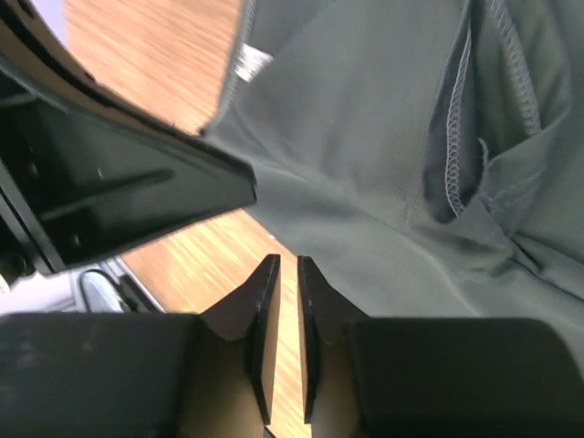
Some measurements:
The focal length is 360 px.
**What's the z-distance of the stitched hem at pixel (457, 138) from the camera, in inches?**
6.3 in

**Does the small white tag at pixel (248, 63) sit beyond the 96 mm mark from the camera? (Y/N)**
Y

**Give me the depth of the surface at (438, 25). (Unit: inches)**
6.1 in

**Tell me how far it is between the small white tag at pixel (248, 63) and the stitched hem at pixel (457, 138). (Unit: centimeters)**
14.0 cm

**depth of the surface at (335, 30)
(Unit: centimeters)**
18.4 cm

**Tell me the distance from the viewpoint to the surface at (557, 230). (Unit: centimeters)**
14.9 cm

